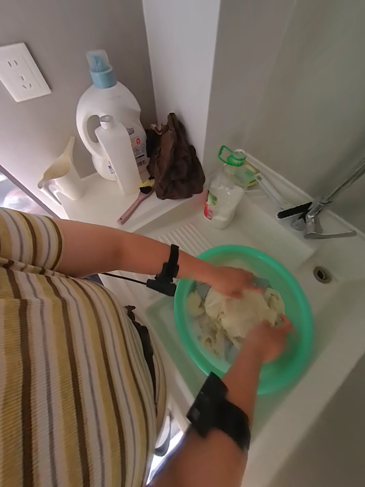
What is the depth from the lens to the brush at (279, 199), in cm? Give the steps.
Edge pixels: (255, 176), (310, 207)
Actual span parallel to the image plane ≈ 22.0 cm
Apparent span = √((310 − 255)² + (207 − 176)²) = 63 px
Focal length ≈ 170 px
Depth = focal length × actual span / apparent span = 170 × 22.0 / 63 = 59.4 cm
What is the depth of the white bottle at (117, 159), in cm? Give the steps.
Edge pixels: (103, 115), (138, 191)
Actual span parallel to the image plane ≈ 26.3 cm
Apparent span = √((138 − 103)² + (191 − 115)²) = 84 px
Depth = focal length × actual span / apparent span = 170 × 26.3 / 84 = 53.2 cm
